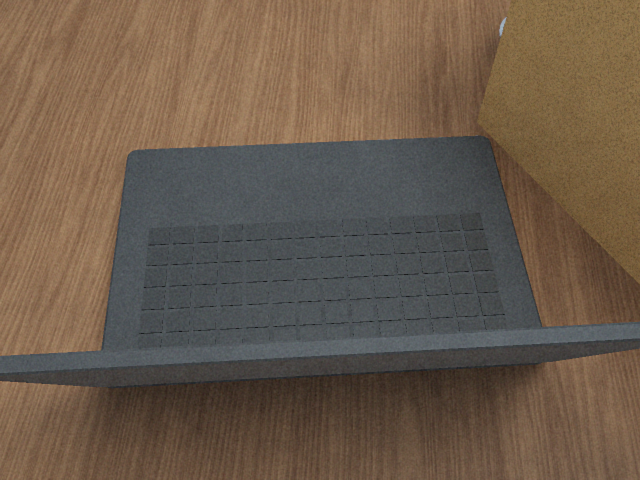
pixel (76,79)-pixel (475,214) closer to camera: Pixel (475,214).
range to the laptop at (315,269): 50.5 centimeters.
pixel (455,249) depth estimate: 51.6 centimeters.
